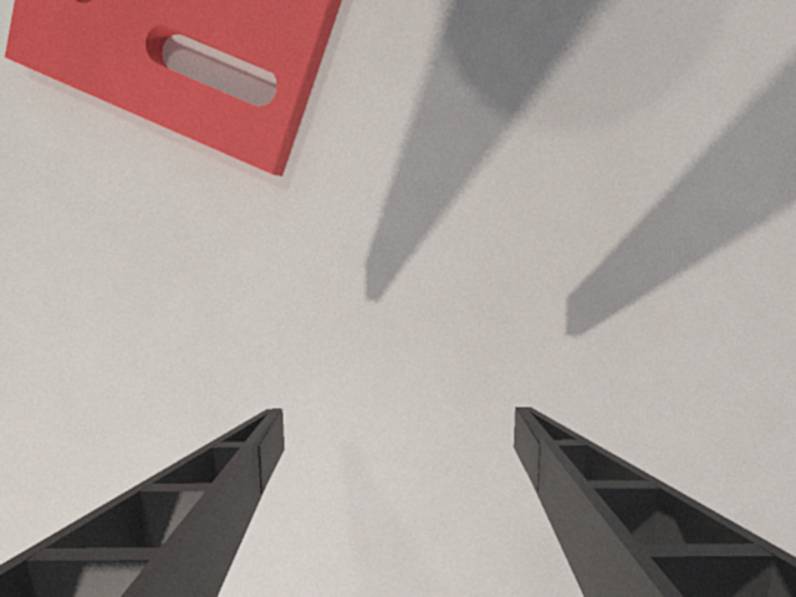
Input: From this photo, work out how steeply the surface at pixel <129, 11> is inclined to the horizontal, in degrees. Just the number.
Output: 0
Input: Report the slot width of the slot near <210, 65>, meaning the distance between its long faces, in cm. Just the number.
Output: 1.2
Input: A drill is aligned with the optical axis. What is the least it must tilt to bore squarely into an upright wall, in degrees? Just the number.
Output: 76
